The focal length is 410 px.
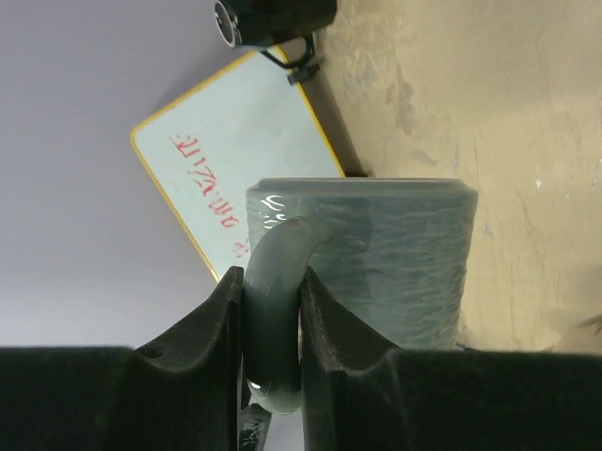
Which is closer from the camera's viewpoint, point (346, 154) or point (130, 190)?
point (346, 154)

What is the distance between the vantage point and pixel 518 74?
293 millimetres

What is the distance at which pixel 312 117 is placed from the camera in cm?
52.5

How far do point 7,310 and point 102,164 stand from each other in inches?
10.20

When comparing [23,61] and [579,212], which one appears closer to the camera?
[579,212]

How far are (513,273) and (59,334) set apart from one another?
621 millimetres

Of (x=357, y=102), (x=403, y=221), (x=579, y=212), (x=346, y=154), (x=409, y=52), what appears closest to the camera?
(x=403, y=221)

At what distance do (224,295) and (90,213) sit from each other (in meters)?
0.585

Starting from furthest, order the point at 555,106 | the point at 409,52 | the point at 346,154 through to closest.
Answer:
the point at 346,154, the point at 409,52, the point at 555,106

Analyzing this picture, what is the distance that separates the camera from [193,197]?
61.7 centimetres

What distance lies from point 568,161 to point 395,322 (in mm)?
214

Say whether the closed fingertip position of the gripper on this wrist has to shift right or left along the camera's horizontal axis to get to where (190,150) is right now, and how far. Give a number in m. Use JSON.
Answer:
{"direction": "left", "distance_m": 0.151}

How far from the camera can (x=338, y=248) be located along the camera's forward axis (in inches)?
5.94

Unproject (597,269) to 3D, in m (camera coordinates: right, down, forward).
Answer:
(0.219, 0.033, 0.313)

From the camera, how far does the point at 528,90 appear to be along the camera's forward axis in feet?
0.958

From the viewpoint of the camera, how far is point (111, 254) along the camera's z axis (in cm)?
62.2

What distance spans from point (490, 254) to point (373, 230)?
305 millimetres

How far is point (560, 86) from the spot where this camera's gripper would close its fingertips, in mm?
240

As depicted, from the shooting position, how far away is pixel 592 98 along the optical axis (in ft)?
0.850

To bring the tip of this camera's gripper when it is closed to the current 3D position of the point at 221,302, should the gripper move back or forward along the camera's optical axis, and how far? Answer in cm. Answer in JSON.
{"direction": "back", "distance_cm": 4.5}

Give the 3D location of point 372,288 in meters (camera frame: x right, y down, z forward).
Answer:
(0.026, 0.024, 0.156)

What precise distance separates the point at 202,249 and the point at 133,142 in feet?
0.642

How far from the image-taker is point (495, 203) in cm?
37.2

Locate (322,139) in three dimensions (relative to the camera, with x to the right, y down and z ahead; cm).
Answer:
(2.6, -11.1, 53.4)

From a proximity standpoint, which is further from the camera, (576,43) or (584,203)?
(584,203)

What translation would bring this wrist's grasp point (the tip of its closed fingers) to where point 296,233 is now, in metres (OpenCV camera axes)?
(0.009, -0.015, -0.019)

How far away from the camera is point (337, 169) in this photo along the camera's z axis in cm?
54.6
